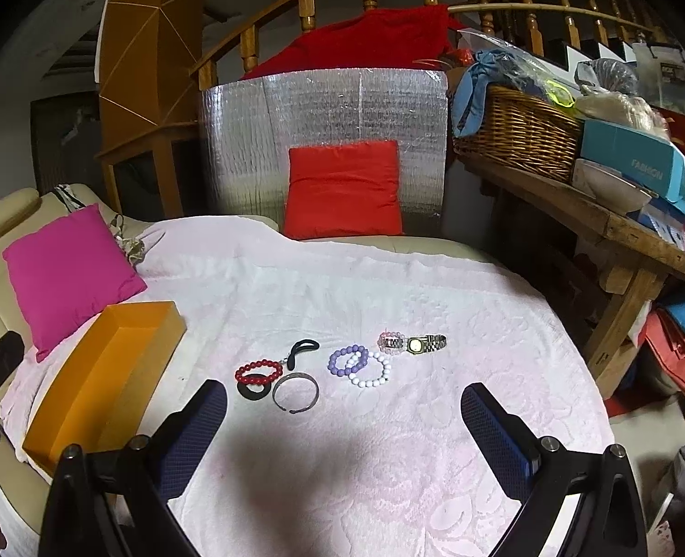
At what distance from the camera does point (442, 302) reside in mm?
517

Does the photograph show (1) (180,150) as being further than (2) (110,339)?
Yes

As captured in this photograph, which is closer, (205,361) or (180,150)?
(205,361)

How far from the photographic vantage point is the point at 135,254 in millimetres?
684

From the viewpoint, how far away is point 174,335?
0.43 m

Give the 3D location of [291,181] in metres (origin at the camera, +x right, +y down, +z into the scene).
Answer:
(-0.191, -0.366, 1.012)

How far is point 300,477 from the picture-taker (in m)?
0.25

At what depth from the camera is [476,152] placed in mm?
677

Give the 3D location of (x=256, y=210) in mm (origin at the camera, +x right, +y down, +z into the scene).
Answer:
(-381, -307, 1196)

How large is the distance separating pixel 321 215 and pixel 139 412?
782mm

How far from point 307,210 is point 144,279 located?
0.58 metres

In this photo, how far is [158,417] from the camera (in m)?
0.30

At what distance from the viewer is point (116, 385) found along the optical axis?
33.7cm

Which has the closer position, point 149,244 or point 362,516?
point 362,516

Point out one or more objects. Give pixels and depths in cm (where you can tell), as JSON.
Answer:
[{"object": "purple bead bracelet", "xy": [348, 361]}, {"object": "silver foil panel", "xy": [322, 128], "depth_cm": 99.3}, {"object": "pink bead bracelet", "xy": [389, 343]}, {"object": "empty orange box", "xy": [103, 381]}, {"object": "wristwatch", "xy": [413, 344], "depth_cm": 42.6}, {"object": "white blanket", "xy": [383, 298], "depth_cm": 53.6}]

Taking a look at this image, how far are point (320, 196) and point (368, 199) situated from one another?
0.544ft

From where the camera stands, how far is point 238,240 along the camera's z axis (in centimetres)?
74.9

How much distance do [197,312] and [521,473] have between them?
586mm
